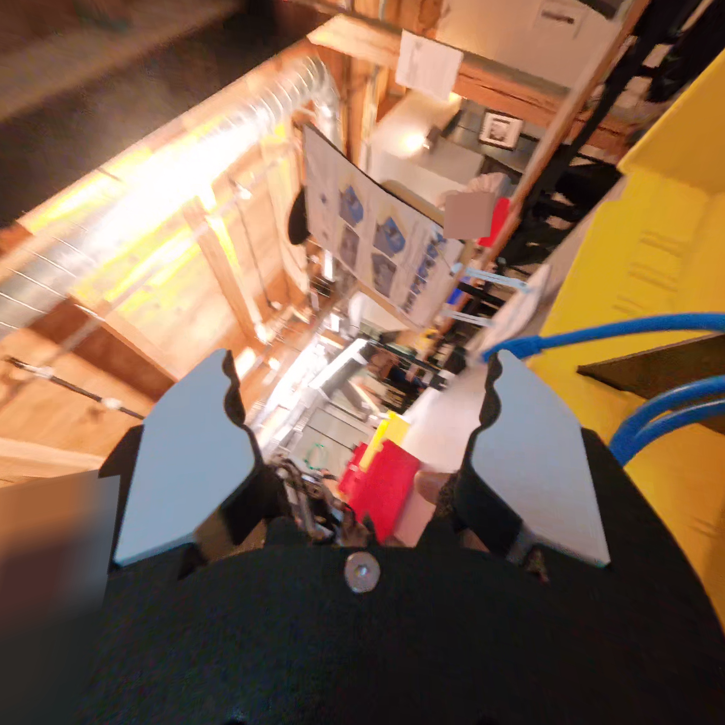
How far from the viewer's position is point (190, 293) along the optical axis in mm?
3591

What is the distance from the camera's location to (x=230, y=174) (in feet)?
10.77

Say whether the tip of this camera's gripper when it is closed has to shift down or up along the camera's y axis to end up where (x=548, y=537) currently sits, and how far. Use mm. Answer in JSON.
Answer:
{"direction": "down", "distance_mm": 42}

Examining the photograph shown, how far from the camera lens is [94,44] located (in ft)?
5.60

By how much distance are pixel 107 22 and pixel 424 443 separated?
2.86 meters

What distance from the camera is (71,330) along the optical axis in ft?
8.35

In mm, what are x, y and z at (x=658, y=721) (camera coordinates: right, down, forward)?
(37, 45, 38)

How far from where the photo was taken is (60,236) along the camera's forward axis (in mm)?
1581

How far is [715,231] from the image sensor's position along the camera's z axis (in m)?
0.17

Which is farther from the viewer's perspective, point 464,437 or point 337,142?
point 337,142

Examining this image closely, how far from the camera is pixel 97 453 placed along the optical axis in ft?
11.32

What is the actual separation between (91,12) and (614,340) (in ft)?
10.10

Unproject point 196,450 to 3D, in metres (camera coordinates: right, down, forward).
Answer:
(-0.041, 0.022, 0.076)

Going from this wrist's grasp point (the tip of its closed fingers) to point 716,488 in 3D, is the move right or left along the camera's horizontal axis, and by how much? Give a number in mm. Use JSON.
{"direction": "right", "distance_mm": 165}

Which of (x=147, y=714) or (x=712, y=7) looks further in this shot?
(x=712, y=7)

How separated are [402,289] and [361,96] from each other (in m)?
5.06

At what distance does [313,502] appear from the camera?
0.49 m

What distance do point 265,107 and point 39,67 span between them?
124.3 cm

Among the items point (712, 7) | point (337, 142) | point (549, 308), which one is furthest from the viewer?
point (337, 142)

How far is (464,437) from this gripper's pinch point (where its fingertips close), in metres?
0.47

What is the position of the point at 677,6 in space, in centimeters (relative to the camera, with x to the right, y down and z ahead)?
(97.5, -110.4, 94.3)

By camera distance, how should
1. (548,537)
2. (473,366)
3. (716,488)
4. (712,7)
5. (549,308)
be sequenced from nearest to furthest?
(548,537)
(716,488)
(549,308)
(473,366)
(712,7)

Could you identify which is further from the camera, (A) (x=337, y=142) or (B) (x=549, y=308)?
(A) (x=337, y=142)

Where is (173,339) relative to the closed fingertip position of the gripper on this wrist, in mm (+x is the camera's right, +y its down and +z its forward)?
(-2302, -275, 3569)

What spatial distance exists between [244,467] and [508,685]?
0.194 ft

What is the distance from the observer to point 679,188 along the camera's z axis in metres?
0.18

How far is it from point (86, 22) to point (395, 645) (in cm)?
314.6
